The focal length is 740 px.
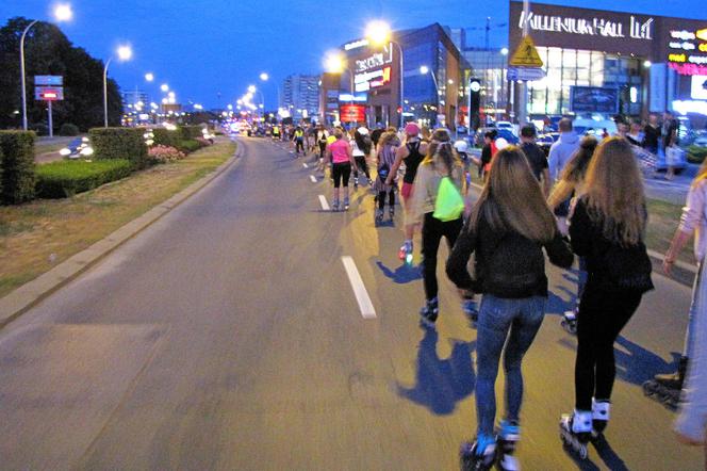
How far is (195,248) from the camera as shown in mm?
11688

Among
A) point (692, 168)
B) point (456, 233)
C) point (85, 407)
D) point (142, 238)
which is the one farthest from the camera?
point (692, 168)

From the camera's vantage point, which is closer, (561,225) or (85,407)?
(85,407)

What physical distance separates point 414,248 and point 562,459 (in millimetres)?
7516

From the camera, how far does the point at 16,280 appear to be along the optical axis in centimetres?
886

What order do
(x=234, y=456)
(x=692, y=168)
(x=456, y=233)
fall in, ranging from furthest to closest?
(x=692, y=168)
(x=456, y=233)
(x=234, y=456)

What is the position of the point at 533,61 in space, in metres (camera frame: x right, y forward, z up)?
(4.11, 16.81, 3.97)

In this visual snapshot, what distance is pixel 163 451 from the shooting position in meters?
4.39

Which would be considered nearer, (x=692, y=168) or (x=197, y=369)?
(x=197, y=369)

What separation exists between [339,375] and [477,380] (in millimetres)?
1732

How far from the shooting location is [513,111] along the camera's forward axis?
215 feet

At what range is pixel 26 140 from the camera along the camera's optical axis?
1725 centimetres

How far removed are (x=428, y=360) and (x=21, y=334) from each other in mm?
3842

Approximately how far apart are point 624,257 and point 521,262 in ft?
2.46

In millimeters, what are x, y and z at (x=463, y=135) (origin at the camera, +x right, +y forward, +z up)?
(8053, 53906, 7275)

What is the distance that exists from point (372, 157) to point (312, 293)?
28.5m

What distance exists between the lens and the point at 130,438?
15.0ft

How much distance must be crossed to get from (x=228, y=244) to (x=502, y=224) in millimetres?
8578

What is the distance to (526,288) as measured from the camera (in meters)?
4.01

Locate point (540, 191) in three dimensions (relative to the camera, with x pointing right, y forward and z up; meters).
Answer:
(1.04, 4.10, 0.25)

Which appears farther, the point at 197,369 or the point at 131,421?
the point at 197,369

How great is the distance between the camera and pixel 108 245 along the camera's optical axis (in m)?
11.5

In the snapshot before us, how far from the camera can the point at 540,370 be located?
5844 millimetres
